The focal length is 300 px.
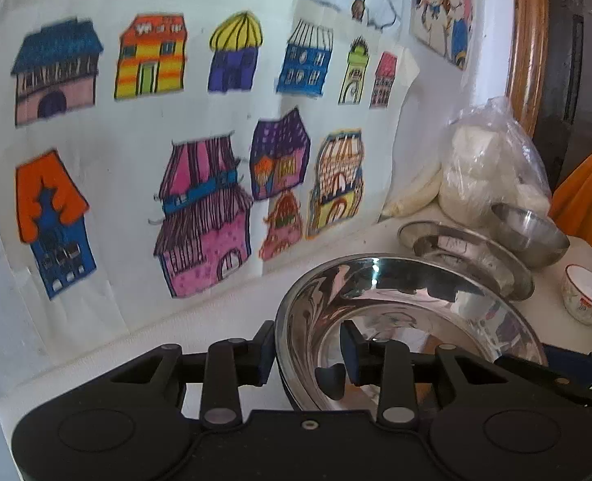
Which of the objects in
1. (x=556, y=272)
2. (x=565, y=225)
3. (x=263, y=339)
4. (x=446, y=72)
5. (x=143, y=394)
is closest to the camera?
(x=143, y=394)

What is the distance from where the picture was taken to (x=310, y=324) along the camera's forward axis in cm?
16.3

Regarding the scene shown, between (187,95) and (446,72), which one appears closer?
(187,95)

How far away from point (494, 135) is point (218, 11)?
0.367m

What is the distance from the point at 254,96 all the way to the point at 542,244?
0.329m

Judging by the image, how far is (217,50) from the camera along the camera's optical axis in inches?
5.95

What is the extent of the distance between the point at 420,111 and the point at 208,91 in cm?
30.4

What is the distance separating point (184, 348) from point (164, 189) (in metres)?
0.100

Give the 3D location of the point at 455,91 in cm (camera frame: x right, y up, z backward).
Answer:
(26.5, 25.7, -42.2)

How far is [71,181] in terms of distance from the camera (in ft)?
0.407

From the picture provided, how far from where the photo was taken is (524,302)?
0.248 meters

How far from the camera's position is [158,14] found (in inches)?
4.54

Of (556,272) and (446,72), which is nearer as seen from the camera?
(556,272)

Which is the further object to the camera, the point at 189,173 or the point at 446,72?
the point at 446,72

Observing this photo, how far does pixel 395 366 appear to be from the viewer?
82 mm

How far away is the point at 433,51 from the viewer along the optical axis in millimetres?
321

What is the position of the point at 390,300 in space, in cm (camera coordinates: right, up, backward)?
(6.1, -3.9, -18.9)

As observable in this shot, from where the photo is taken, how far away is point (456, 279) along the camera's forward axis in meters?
0.186

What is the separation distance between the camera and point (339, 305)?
0.587 ft

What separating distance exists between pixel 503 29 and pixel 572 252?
45.9 centimetres

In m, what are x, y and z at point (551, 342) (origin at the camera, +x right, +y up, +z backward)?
(0.236, -0.091, -0.198)

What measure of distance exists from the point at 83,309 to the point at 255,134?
16.1cm

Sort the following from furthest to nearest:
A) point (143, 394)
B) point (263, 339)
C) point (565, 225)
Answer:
point (565, 225), point (263, 339), point (143, 394)
